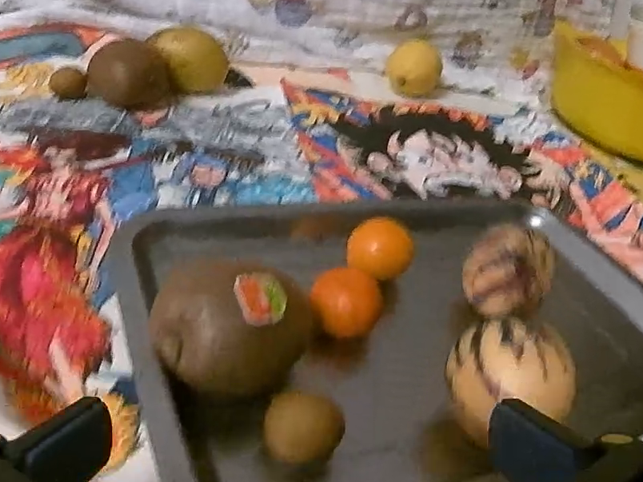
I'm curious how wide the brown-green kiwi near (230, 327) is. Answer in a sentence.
The real width of the brown-green kiwi near (230, 327) is roughly 5.8 centimetres.
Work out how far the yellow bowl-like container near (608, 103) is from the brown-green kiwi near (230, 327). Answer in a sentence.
The 3D distance between the yellow bowl-like container near (608, 103) and the brown-green kiwi near (230, 327) comes to 50.7 centimetres.
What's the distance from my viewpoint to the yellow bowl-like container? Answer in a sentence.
The camera sees the yellow bowl-like container at a depth of 53.5 centimetres.
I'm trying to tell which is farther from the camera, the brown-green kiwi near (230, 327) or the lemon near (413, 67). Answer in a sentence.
Of the brown-green kiwi near (230, 327) and the lemon near (413, 67), the more remote from the camera is the lemon.
